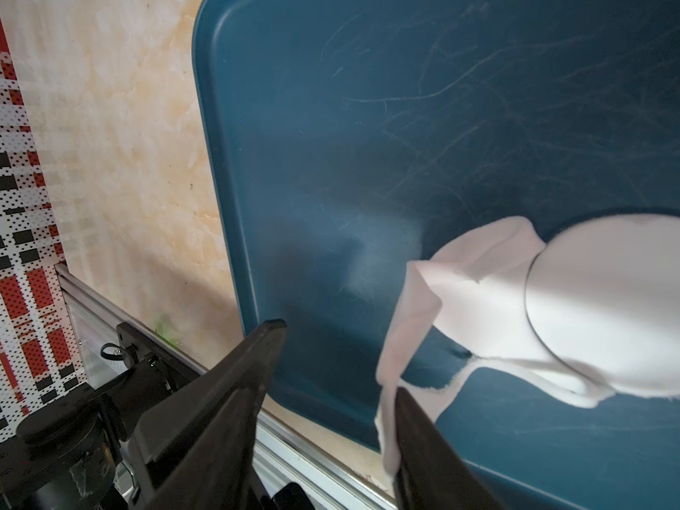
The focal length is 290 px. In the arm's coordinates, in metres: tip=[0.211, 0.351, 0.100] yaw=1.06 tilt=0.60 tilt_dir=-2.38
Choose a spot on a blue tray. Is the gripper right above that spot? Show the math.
Blue tray: at (392, 128)
Spot straight below the gripper: (399, 305)
Error right in the picture ≈ -0.010 m
Error up in the picture ≈ 0.087 m
Picture right, in the arm's axes = (cos(yaw), sin(yaw)) = (cos(1.06), sin(1.06)) = (0.489, 0.872)
Picture up, in the arm's axes = (-sin(yaw), cos(yaw)) = (-0.872, 0.489)
Move = error right × picture right + error up × picture up = -0.010 × (0.489, 0.872) + 0.087 × (-0.872, 0.489) = (-0.081, 0.034) m
Goal = tip + move = (0.211, 0.351) + (-0.081, 0.034) = (0.130, 0.385) m
Distance to move = √((-0.081)² + 0.034²) = 0.088 m
Lined up (within 0.02 m)? 0.088 ≥ 0.02, so no
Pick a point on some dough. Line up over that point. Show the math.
Dough: at (477, 258)
Spot straight below the gripper: (399, 305)
Error right in the picture ≈ 0.034 m
Error up in the picture ≈ 0.035 m
Picture right, in the arm's axes = (cos(yaw), sin(yaw)) = (cos(1.06), sin(1.06)) = (0.489, 0.872)
Picture up, in the arm's axes = (-sin(yaw), cos(yaw)) = (-0.872, 0.489)
Move = error right × picture right + error up × picture up = 0.034 × (0.489, 0.872) + 0.035 × (-0.872, 0.489) = (-0.014, 0.047) m
Goal = tip + move = (0.211, 0.351) + (-0.014, 0.047) = (0.197, 0.398) m
Distance to move = √((-0.014)² + 0.047²) = 0.049 m
Already lined up (within 0.02 m)? 0.049 ≥ 0.02, so no
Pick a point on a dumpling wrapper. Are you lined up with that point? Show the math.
Dumpling wrapper: at (624, 302)
Spot straight below the gripper: (399, 305)
Error right in the picture ≈ 0.085 m
Error up in the picture ≈ 0.027 m
Picture right, in the arm's axes = (cos(yaw), sin(yaw)) = (cos(1.06), sin(1.06)) = (0.489, 0.872)
Picture up, in the arm's axes = (-sin(yaw), cos(yaw)) = (-0.872, 0.489)
Move = error right × picture right + error up × picture up = 0.085 × (0.489, 0.872) + 0.027 × (-0.872, 0.489) = (0.018, 0.087) m
Goal = tip + move = (0.211, 0.351) + (0.018, 0.087) = (0.229, 0.438) m
Distance to move = √(0.018² + 0.087²) = 0.089 m
Lined up (within 0.02 m)? 0.089 ≥ 0.02, so no
